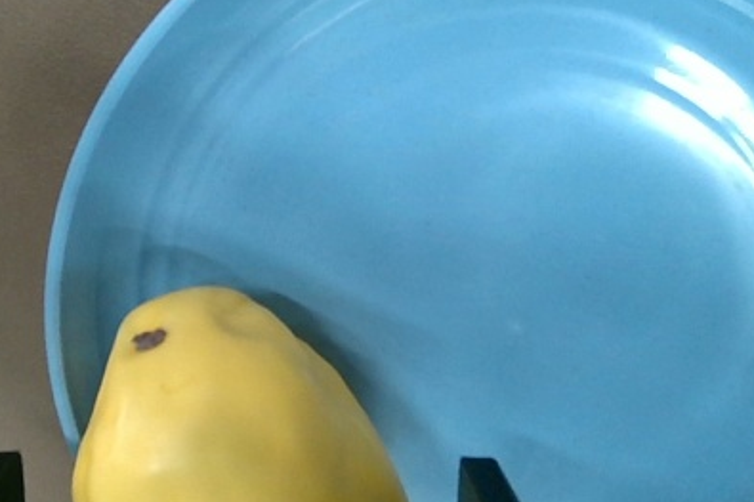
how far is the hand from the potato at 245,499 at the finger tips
It measures 4.3cm.

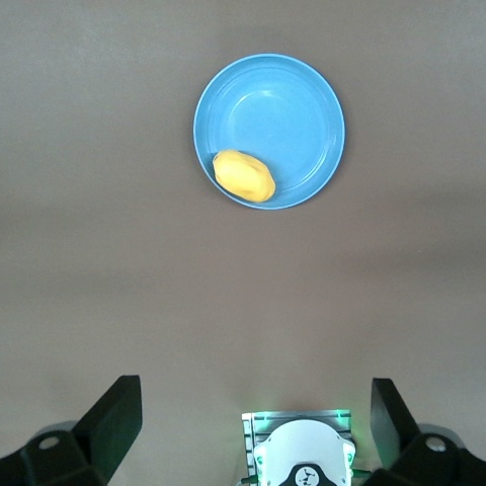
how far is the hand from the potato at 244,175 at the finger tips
It measures 36.9cm.

